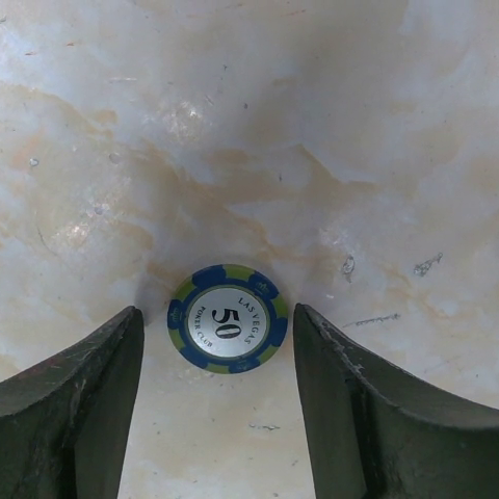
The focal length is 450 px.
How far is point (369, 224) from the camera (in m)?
0.140
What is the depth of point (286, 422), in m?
0.166
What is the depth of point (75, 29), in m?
0.122
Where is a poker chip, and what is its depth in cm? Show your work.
Location: (228, 309)
Edge pixels: (167, 318), (287, 318)
Apparent size = 287 - 167 = 120 px
Real size: about 3.9 cm
Distance = focal length * real size / apparent size = 450 * 3.9 / 120 = 14.6 cm
